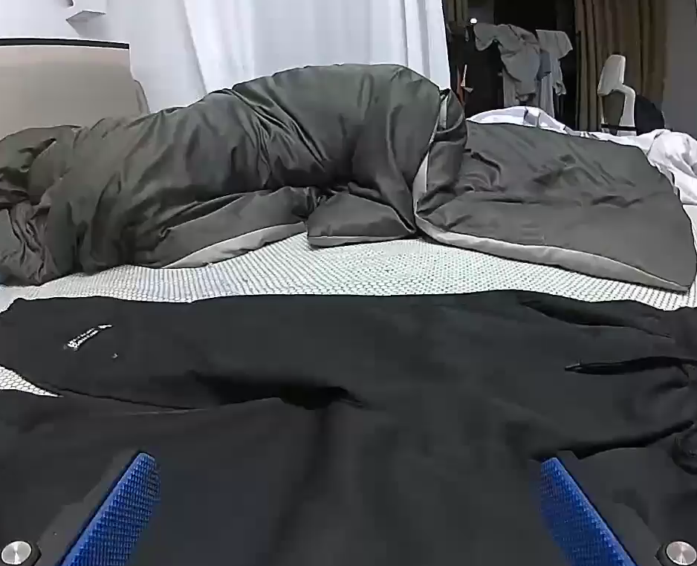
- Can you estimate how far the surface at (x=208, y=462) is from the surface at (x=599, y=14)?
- In the real scene, the surface at (x=599, y=14) and the surface at (x=208, y=462) are separated by 5.246 m, point to point.
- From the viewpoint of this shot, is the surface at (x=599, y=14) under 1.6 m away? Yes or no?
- no
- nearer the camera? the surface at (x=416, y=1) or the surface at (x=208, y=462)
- In the depth comparison of the surface at (x=416, y=1) and the surface at (x=208, y=462), the closer one is the surface at (x=208, y=462).
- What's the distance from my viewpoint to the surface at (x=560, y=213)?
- Looking through the camera, the surface at (x=560, y=213) is about 0.711 m away.
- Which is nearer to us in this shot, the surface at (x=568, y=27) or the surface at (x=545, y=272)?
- Weighing the surface at (x=568, y=27) against the surface at (x=545, y=272) for camera distance, the nearer is the surface at (x=545, y=272).
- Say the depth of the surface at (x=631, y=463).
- Seen from the camera, the surface at (x=631, y=463) lies at a depth of 0.205 m.
